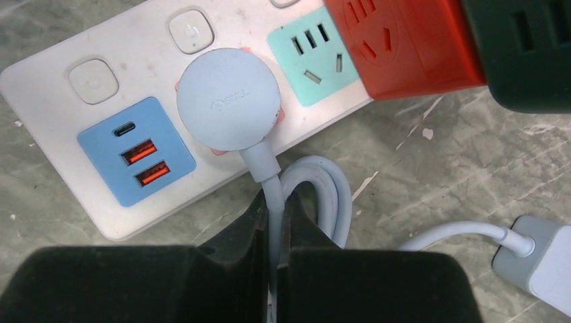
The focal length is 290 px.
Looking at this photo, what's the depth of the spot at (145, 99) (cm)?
roughly 11.5 centimeters

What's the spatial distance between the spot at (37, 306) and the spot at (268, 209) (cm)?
roughly 8.6 centimeters

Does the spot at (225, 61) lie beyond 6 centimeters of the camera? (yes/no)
yes

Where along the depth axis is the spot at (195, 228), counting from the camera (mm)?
roughly 152 millimeters

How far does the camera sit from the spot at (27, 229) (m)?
roughly 0.140 meters

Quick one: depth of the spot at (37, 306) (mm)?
roughly 29 millimeters

